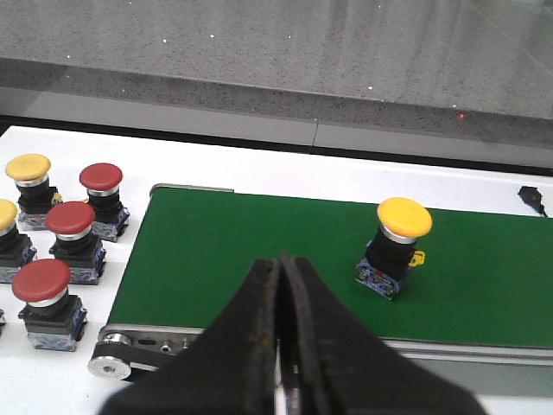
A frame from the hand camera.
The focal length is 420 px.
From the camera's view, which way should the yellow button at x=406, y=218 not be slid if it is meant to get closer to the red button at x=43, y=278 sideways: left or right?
right
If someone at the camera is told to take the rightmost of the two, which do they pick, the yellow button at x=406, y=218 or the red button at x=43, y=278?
the yellow button
